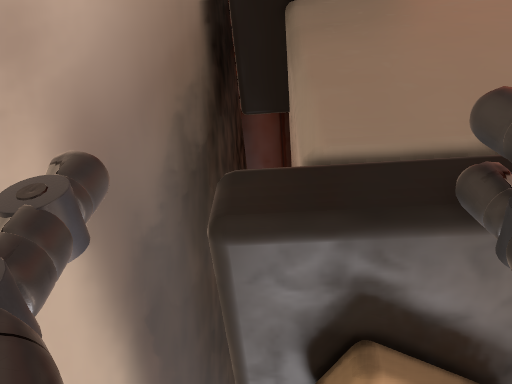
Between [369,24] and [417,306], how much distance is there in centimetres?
33.4

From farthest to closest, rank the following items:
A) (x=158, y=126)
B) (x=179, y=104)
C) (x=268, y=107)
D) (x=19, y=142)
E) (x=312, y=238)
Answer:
1. (x=268, y=107)
2. (x=179, y=104)
3. (x=158, y=126)
4. (x=19, y=142)
5. (x=312, y=238)

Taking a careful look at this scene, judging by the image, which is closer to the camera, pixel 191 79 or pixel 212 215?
pixel 212 215

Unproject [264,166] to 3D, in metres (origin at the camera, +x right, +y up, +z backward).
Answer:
(0.023, 0.069, -1.146)

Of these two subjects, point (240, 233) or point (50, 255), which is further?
point (240, 233)

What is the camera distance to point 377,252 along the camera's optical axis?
162 mm

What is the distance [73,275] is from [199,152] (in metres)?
0.342

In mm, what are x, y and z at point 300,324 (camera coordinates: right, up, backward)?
(19, -58, -185)

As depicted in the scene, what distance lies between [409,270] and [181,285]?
30.2 cm

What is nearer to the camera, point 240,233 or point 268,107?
point 240,233

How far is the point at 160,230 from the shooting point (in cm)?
37.1

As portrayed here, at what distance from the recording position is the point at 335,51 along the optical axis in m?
0.352

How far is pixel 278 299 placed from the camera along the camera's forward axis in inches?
7.00

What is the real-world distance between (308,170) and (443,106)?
0.100m

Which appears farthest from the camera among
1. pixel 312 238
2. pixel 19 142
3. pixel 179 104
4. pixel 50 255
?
pixel 179 104

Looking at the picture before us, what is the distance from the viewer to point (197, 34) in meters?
0.578

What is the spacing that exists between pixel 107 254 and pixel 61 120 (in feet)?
0.289

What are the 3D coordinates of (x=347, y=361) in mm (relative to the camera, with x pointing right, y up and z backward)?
(39, -73, -182)

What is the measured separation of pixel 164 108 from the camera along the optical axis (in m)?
0.403

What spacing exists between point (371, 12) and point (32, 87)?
1.307ft

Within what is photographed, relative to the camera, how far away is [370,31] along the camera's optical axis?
1.318 feet

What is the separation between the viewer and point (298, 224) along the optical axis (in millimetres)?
161

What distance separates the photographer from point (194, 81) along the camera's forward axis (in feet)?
1.779
